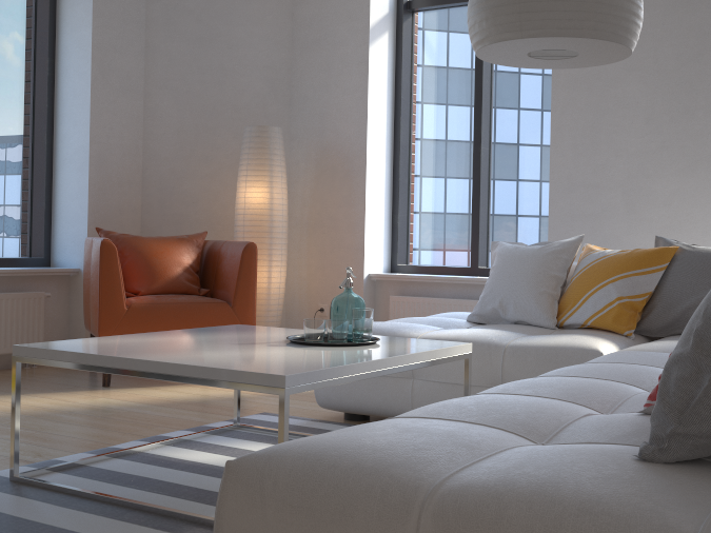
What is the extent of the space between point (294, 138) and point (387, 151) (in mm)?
663

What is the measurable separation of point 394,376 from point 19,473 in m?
1.54

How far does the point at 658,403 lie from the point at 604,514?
315 mm

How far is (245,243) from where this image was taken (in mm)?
5372

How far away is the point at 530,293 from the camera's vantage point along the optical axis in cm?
427

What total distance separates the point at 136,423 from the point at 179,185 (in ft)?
8.76

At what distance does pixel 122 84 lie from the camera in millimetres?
6220

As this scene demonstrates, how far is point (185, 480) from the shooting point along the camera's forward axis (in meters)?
3.07

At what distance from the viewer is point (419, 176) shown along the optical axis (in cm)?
653

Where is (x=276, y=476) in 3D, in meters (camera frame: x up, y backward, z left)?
(-0.36, -1.60, 0.13)

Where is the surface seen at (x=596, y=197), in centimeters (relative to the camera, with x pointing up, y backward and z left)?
(40, -535, -140)

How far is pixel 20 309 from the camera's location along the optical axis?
5.68 metres

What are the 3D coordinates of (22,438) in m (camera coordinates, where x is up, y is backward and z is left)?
(-0.67, -3.75, 1.30)

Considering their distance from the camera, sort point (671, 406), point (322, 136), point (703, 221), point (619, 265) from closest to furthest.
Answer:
point (671, 406) → point (619, 265) → point (703, 221) → point (322, 136)

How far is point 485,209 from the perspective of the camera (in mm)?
6205

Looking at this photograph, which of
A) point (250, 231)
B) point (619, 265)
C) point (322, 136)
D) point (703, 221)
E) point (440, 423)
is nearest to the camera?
point (440, 423)

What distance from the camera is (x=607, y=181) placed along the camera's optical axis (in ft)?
17.4

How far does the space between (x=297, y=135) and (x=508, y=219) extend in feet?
5.21

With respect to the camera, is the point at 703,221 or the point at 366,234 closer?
the point at 703,221

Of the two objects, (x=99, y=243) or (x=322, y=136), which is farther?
(x=322, y=136)

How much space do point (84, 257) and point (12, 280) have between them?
53 cm

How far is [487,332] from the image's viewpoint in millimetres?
3924

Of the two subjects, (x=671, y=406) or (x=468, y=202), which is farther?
(x=468, y=202)
